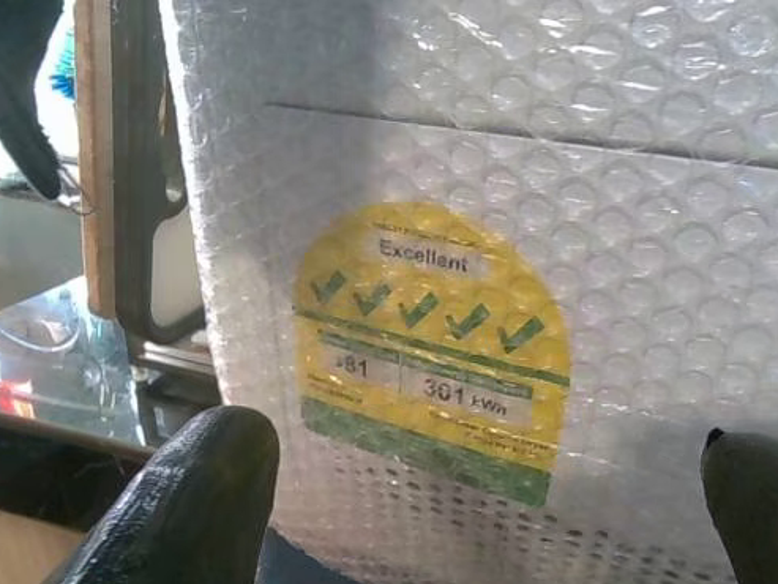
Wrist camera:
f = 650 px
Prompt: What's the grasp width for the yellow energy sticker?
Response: 8.3 cm.

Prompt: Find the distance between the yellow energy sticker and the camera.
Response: 17.9 cm.

